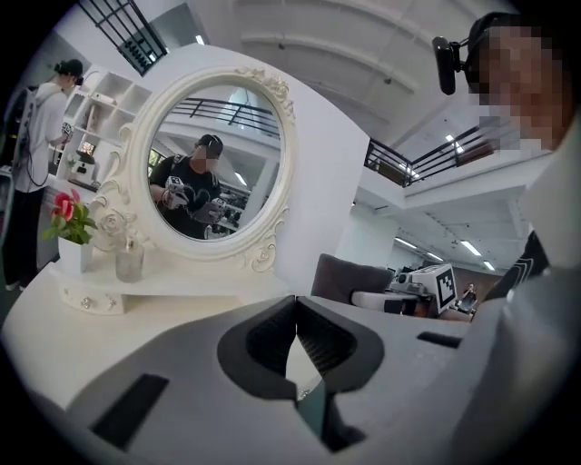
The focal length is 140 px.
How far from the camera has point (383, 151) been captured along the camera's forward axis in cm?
273.9

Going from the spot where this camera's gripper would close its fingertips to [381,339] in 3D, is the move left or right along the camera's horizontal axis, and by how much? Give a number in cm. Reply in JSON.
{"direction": "right", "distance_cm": 3.3}

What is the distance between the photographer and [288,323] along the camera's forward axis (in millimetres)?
91

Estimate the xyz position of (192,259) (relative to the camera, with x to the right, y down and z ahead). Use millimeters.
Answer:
(-308, 91, 366)

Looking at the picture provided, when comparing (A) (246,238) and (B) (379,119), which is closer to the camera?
(A) (246,238)

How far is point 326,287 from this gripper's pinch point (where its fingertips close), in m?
0.09

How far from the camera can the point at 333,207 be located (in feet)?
2.68

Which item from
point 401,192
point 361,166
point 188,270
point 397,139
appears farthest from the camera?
point 397,139

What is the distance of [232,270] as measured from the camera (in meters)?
0.48

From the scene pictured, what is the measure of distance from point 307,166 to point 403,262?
4.93 m

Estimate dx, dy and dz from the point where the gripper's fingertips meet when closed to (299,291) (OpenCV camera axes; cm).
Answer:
(3.3, 31.4, 67.1)

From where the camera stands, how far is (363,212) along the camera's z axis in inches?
142.42

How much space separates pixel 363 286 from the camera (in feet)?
0.60

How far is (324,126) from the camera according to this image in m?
0.71

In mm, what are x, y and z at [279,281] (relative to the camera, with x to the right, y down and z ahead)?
(-59, 236, 596)

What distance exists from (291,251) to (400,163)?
12.405 feet

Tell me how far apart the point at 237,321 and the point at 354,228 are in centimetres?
391.1

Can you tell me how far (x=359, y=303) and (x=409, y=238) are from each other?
528.8cm

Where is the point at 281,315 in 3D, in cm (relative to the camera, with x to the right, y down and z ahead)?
(-0.7, 5.8, 8.4)

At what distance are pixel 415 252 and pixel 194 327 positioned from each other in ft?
18.84

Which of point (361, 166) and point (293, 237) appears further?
point (361, 166)

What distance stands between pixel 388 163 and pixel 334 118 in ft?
9.66

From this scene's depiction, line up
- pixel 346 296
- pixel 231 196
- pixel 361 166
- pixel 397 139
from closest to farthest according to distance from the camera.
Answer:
pixel 346 296, pixel 231 196, pixel 361 166, pixel 397 139

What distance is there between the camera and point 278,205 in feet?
1.89

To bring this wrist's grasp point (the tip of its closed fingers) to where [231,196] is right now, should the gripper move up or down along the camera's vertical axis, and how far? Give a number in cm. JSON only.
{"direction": "up", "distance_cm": 17.6}

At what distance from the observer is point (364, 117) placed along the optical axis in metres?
3.42

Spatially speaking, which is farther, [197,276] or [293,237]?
[293,237]
